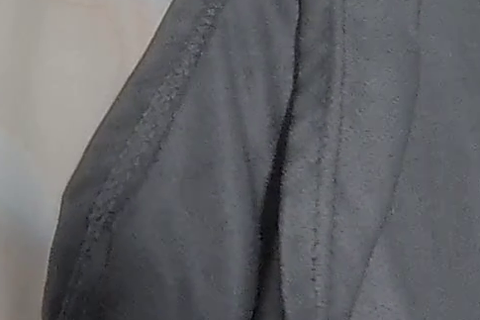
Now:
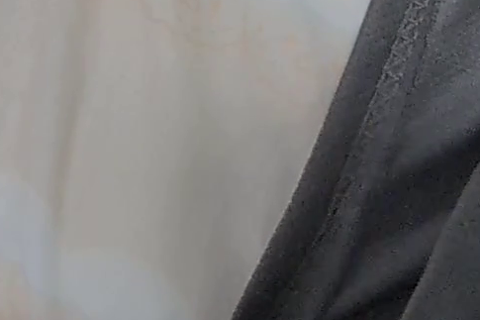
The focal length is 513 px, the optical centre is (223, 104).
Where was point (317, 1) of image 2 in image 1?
out of view
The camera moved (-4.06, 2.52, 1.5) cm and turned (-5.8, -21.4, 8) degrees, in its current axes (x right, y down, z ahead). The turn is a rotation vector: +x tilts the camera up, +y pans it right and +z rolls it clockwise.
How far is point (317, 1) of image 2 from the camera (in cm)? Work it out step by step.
Same point in image 1: out of view, so can't triangulate
Depth by eye: about 10.7 cm
